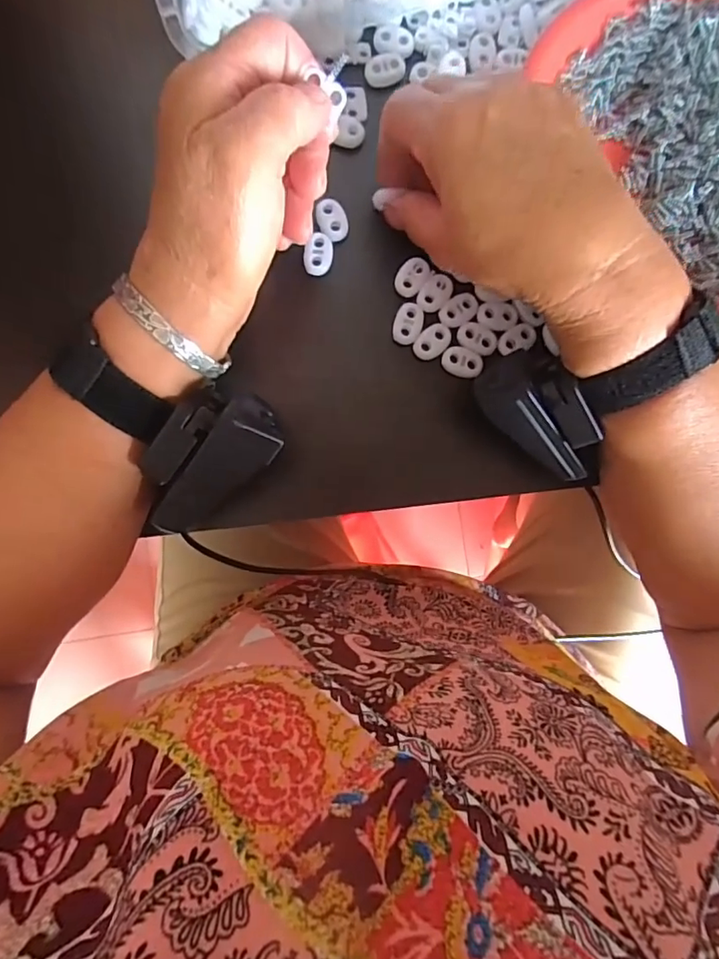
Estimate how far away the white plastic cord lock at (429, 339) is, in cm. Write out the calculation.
Edge pixels: (446, 326), (418, 358)
Actual size ≈ 2.3 cm
Size in pixels = sqrt((446 - 418)^2 + (358 - 326)^2) = 43 px
Focal length ≈ 530 px
Depth = focal length * actual size / size in pixels = 530 * 2.3 / 43 = 28.3 cm
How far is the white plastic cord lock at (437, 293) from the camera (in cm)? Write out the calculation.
Edge pixels: (448, 276), (422, 309)
Actual size ≈ 2.3 cm
Size in pixels = sqrt((448 - 422)^2 + (309 - 276)^2) = 42 px
Depth = focal length * actual size / size in pixels = 530 * 2.3 / 42 = 29.0 cm
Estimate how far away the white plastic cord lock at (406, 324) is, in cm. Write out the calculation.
Edge pixels: (408, 302), (408, 346)
Actual size ≈ 2.4 cm
Size in pixels = 346 - 302 = 44 px
Depth = focal length * actual size / size in pixels = 530 * 2.4 / 44 = 28.9 cm
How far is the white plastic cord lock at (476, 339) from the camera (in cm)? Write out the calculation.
Edge pixels: (458, 328), (496, 347)
Actual size ≈ 2.3 cm
Size in pixels = sqrt((496 - 458)^2 + (347 - 328)^2) = 42 px
Depth = focal length * actual size / size in pixels = 530 * 2.3 / 42 = 29.0 cm
